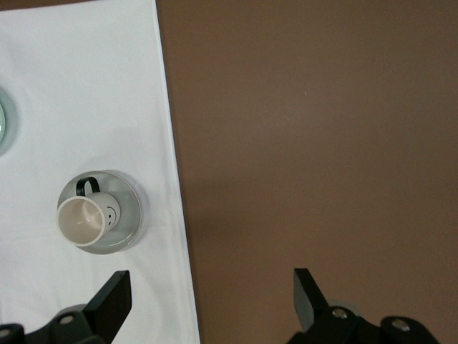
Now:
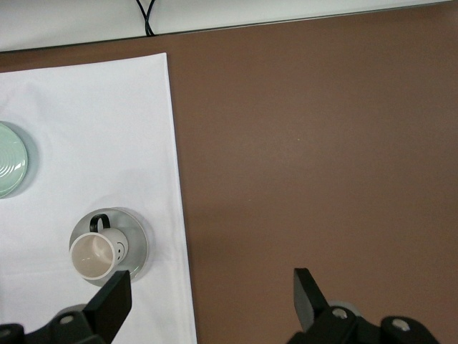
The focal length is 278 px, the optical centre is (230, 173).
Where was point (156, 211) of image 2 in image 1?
[149, 174]
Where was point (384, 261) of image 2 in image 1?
[395, 227]
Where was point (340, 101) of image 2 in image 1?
[355, 49]
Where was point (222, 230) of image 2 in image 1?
[221, 194]
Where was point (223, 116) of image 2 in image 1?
[221, 67]
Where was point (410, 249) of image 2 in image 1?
[423, 214]
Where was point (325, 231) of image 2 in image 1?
[332, 195]
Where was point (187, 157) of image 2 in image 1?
[181, 114]
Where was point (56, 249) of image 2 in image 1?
[44, 215]
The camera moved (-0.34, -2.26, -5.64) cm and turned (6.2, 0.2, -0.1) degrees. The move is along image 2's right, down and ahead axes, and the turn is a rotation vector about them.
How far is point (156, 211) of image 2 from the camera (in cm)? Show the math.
Match in image 1: (149, 174)
Lens distortion: small
Without the rotation = (149, 174) rotated by (-6.2, -0.2, 0.1) degrees = (147, 204)
Parallax in x = 147 − 156 = -9 px, too small to triangulate
Depth ≈ 64.9 cm
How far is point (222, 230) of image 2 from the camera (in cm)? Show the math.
Match in image 1: (221, 194)
Lens distortion: small
Without the rotation = (221, 194) rotated by (-6.2, -0.2, 0.1) degrees = (220, 225)
Parallax in y = 225 − 230 = -5 px, too small to triangulate
Depth ≈ 64.4 cm
